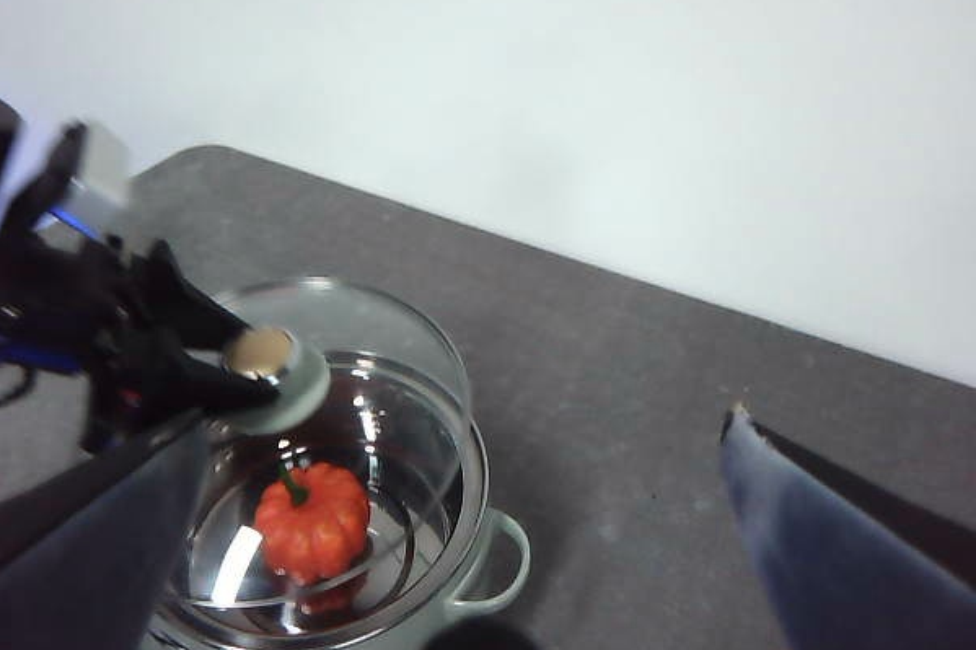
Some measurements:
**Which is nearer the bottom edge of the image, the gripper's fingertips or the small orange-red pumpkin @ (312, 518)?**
The small orange-red pumpkin @ (312, 518) is closer to the bottom edge than the gripper's fingertips.

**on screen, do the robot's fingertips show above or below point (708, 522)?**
In the image, the robot's fingertips are above point (708, 522).

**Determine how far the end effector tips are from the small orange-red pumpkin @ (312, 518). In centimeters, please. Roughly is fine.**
40 cm from the fingertips.

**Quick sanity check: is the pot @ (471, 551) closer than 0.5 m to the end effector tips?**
yes

